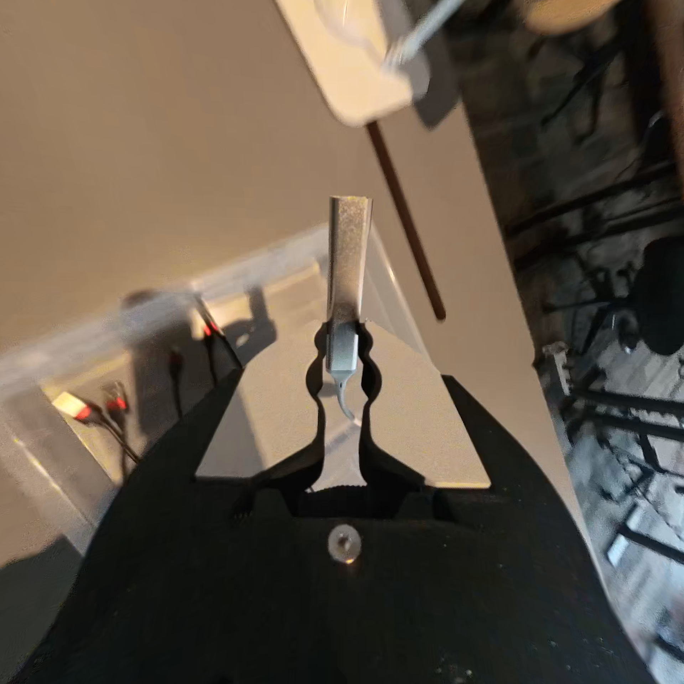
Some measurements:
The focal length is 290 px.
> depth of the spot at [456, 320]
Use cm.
41.5 cm
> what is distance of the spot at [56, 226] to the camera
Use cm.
22.8 cm
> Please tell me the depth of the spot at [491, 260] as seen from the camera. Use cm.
44.4 cm
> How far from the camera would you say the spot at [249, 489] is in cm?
6.2 cm
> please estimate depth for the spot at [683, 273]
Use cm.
143.3 cm
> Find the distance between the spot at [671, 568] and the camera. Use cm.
256.7 cm
